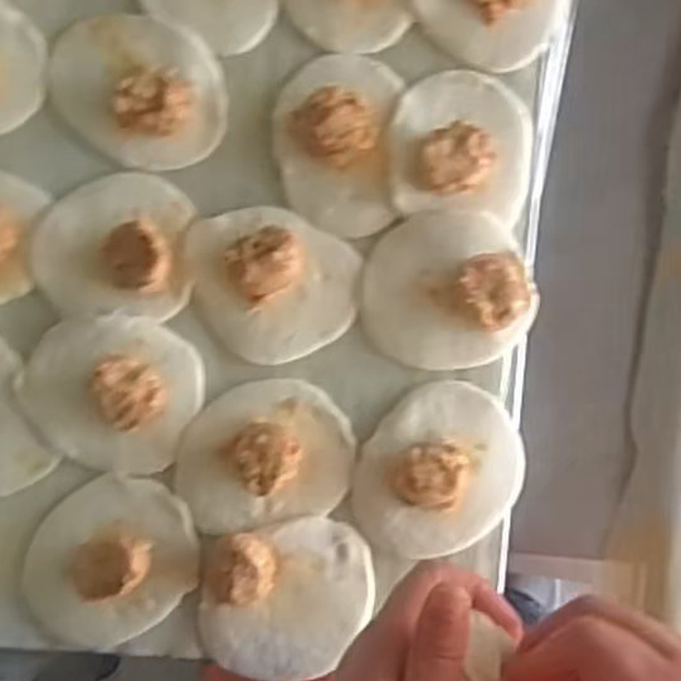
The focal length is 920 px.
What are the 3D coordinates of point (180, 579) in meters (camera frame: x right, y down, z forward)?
(-0.093, 0.140, 0.529)

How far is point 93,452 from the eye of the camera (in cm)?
52.5

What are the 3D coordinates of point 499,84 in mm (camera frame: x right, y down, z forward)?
(95, -152, 562)

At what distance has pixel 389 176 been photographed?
54.7 centimetres

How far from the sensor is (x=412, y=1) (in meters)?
0.56

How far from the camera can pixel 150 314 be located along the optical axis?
54.6cm

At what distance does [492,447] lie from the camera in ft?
1.75

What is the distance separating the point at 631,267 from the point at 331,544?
11.22 inches

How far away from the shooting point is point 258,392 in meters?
0.54

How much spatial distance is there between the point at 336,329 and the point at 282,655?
193 millimetres

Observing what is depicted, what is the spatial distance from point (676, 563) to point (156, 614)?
323 millimetres

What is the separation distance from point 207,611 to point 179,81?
31.2 centimetres

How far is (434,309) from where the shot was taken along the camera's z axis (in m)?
0.54

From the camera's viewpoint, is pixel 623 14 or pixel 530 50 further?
pixel 623 14

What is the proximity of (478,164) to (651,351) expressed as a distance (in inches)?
7.33

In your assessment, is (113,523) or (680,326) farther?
(680,326)

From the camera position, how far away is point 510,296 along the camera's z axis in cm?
52.5

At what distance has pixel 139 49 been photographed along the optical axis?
0.56 metres

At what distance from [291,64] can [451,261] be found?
0.15 metres

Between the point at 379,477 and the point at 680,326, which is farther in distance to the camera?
the point at 680,326

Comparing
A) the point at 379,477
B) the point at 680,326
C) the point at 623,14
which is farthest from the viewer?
the point at 623,14

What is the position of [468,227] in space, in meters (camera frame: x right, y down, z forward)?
(0.075, -0.066, 0.544)

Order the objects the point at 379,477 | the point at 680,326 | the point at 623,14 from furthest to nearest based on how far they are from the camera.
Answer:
the point at 623,14 → the point at 680,326 → the point at 379,477
